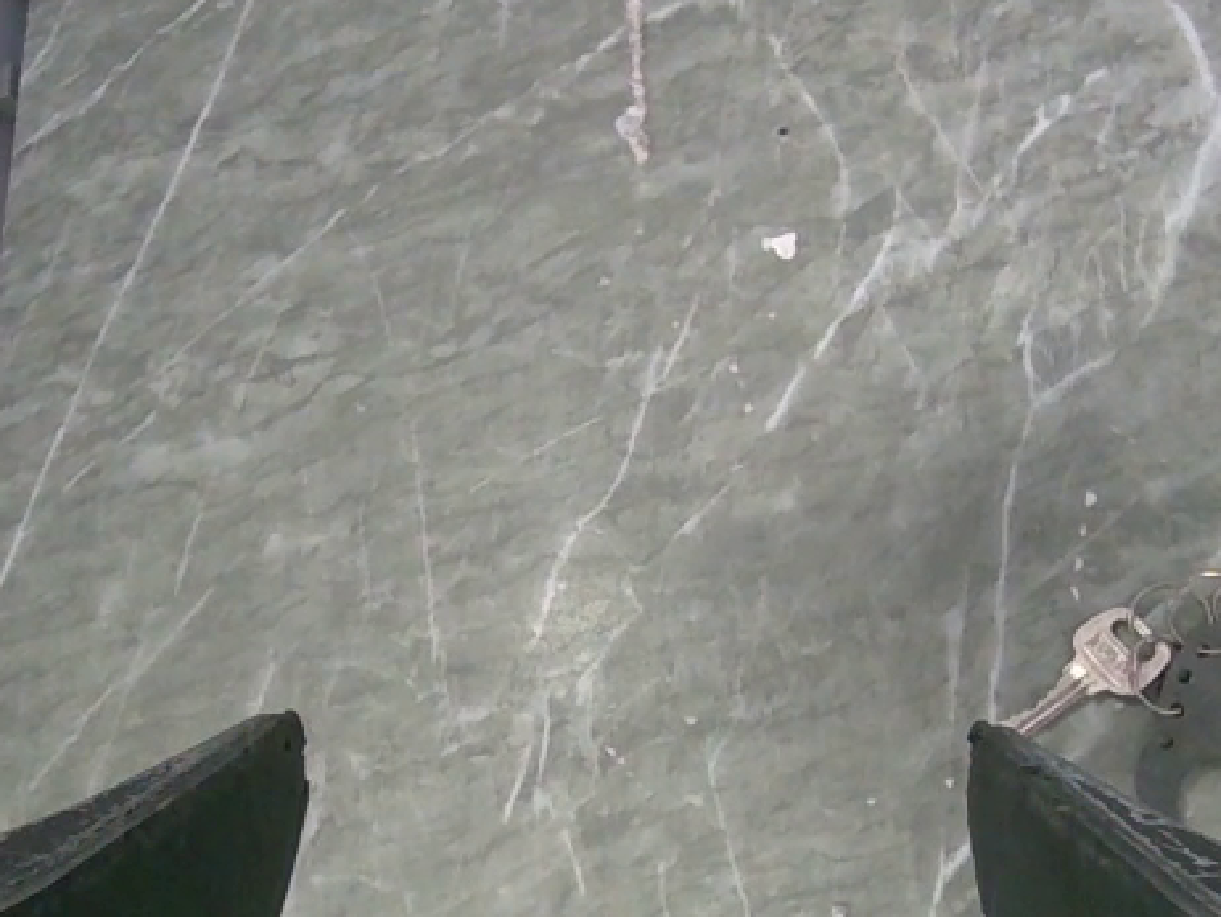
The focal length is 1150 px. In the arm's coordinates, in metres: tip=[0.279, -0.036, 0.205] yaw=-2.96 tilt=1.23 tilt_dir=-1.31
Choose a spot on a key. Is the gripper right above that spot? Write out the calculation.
Key: at (1113, 664)
Where the gripper would land: (795, 889)
Error right in the image ≈ 0.094 m
Error up in the image ≈ 0.061 m
Image right, in the arm's axes = (cos(yaw), sin(yaw)) = (cos(-2.96), sin(-2.96)) = (-0.984, -0.181)
Image up, in the arm's axes = (-sin(yaw), cos(yaw)) = (0.181, -0.984)
Move = error right × image right + error up × image up = 0.094 × (-0.984, -0.181) + 0.061 × (0.181, -0.984) = (-0.081, -0.077) m
Target = tip + move = (0.279, -0.036) + (-0.081, -0.077) = (0.198, -0.113) m
Distance to move = √((-0.081)² + (-0.077)²) = 0.112 m
Lined up (within 0.02 m)? 0.112 ≥ 0.02, so no
